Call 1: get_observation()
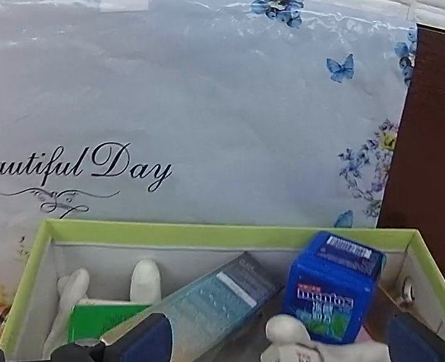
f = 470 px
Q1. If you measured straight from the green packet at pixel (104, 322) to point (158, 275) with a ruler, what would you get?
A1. A string stretched from the green packet at pixel (104, 322) to point (158, 275) would measure 69 millimeters.

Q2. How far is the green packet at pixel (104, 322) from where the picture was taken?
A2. The distance between the lens and the green packet at pixel (104, 322) is 270 millimeters.

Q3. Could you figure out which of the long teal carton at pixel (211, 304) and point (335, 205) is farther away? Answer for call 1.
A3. Measured from the camera, the farther of the long teal carton at pixel (211, 304) and point (335, 205) is point (335, 205).

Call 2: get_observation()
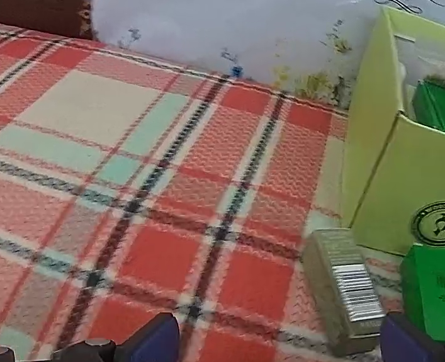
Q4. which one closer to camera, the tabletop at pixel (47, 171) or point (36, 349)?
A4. Of the tabletop at pixel (47, 171) and point (36, 349), the camera is closer to point (36, 349).

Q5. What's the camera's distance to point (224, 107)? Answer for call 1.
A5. Along the camera's viewing axis, point (224, 107) is 296 millimeters out.

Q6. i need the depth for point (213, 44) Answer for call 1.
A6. The image puts point (213, 44) at a depth of 277 millimeters.

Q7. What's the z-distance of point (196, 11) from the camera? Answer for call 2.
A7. From the lens, point (196, 11) is about 368 millimeters away.

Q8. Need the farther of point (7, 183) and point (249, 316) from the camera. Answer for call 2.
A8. As for point (7, 183) and point (249, 316), the farther away is point (7, 183).

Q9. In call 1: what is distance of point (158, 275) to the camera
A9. The distance between the lens and point (158, 275) is 331 millimeters.

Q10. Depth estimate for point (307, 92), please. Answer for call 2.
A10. The distance between the lens and point (307, 92) is 387 millimeters.

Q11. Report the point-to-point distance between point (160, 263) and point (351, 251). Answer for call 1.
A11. The direct distance between point (160, 263) and point (351, 251) works out to 136 millimeters.

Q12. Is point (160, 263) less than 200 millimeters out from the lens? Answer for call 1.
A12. no

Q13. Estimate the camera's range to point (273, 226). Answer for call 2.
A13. The camera depth at point (273, 226) is 256 millimeters.

